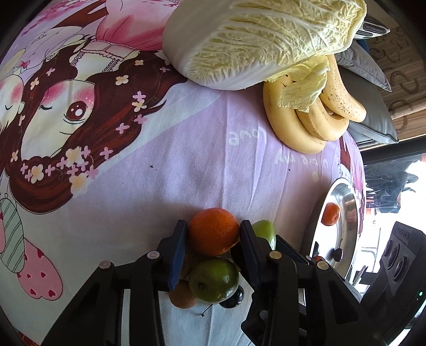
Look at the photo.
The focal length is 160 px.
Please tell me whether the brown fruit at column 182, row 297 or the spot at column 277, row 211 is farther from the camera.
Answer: the spot at column 277, row 211
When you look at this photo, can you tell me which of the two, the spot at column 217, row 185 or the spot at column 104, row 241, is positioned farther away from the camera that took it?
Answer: the spot at column 217, row 185
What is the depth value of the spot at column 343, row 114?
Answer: about 14.6 cm
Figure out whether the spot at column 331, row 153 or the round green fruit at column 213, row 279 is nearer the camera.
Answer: the round green fruit at column 213, row 279
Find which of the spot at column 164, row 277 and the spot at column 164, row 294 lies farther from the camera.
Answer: the spot at column 164, row 294
